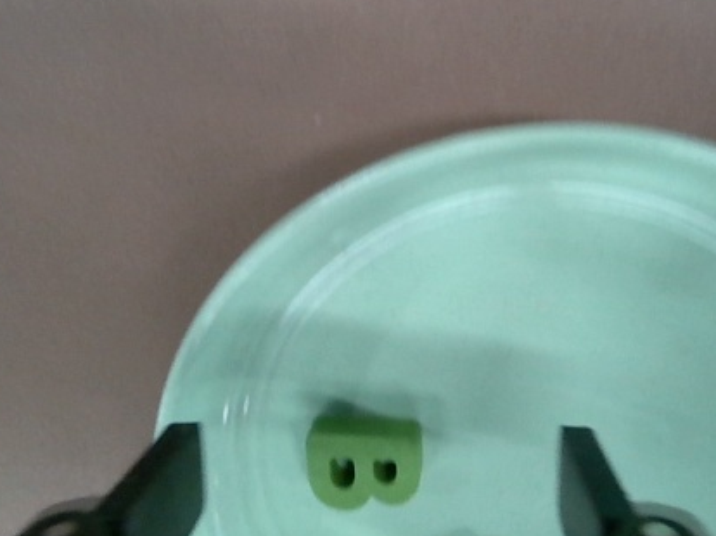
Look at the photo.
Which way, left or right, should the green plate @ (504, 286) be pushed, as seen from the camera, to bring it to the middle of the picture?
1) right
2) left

2) left

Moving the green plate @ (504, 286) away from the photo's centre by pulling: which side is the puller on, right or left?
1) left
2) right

2) right

